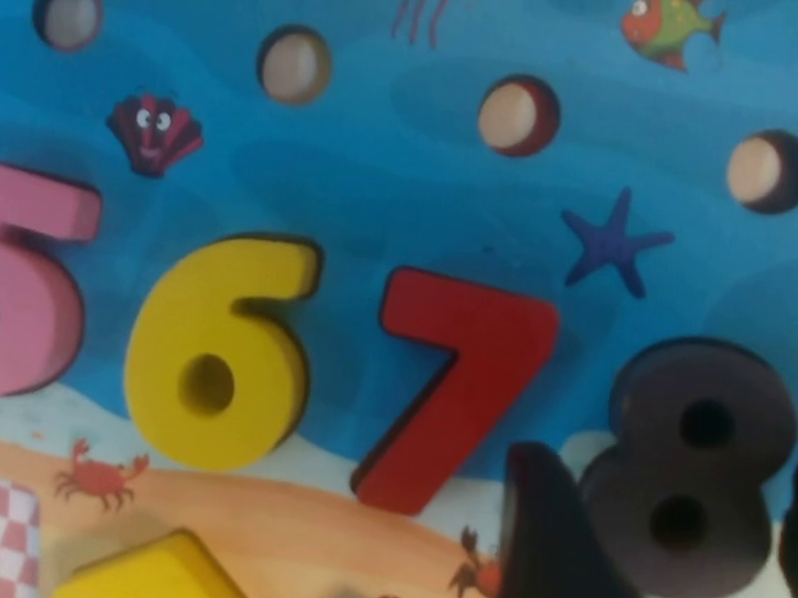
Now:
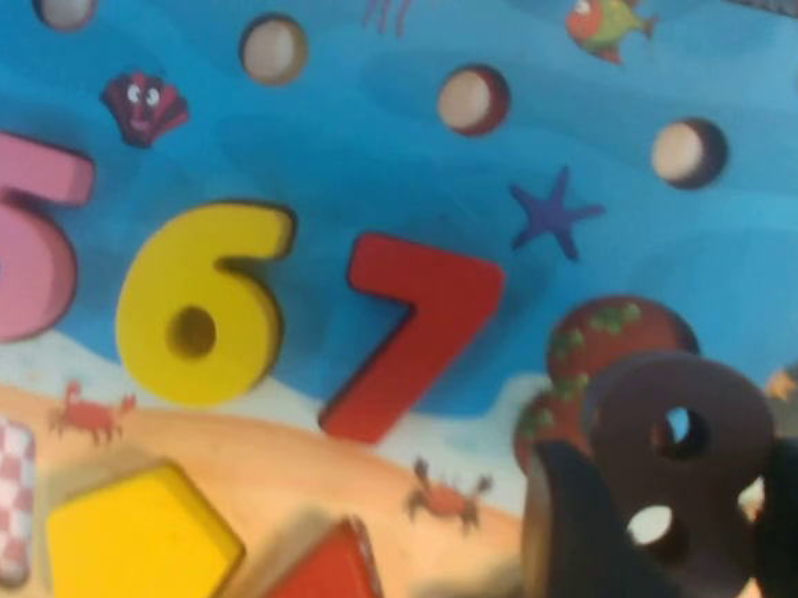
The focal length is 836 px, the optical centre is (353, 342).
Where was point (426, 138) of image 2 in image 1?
[467, 161]
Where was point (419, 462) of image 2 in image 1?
[467, 533]
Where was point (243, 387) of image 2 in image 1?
[265, 447]
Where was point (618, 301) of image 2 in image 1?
[692, 345]
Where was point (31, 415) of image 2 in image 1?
[36, 477]
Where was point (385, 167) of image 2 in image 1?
[420, 195]
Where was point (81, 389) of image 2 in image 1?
[89, 448]
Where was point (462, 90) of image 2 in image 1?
[505, 106]
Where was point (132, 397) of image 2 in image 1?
[144, 457]
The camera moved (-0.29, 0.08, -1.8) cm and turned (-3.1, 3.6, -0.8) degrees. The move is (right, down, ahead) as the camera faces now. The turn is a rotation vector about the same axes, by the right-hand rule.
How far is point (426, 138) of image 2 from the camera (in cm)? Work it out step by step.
In image 1: (467, 161)
Lens distortion: small
Without the rotation = (467, 161) rotated by (3.1, -3.6, 0.8) degrees = (418, 116)
Parallax in y = 116 - 138 = -22 px
Pixels from centre = 116 - 342 = -226 px
Depth = (focal length * move down - pixels from centre * move ahead) / parallax = (836 * 0.08 - (-226) * (-1.8)) / (-22) = (66.88 - 406.8) / (-22) = -339.92 / (-22) = 15.5 cm
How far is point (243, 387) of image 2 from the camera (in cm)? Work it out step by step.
In image 1: (265, 447)
Lens distortion: small
Without the rotation = (265, 447) rotated by (3.1, -3.6, 0.8) degrees = (211, 400)
Parallax in x = 211 - 243 = -32 px
Pixels from centre = 211 - 353 = -142 px
Depth = (focal length * move right - pixels from centre * move ahead) / parallax = (836 * (-0.29) - (-142) * (-1.8)) / (-32) = (-242.44 - 255.6) / (-32) = -498.04 / (-32) = 15.6 cm
